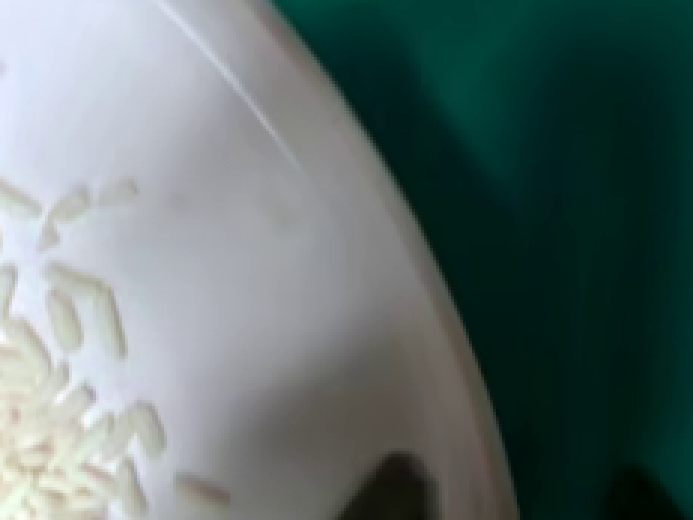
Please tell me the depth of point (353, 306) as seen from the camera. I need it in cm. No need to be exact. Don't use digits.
Ten centimetres

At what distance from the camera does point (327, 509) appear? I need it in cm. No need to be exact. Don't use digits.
Ten centimetres

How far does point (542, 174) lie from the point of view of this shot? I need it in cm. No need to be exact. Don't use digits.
Ten centimetres

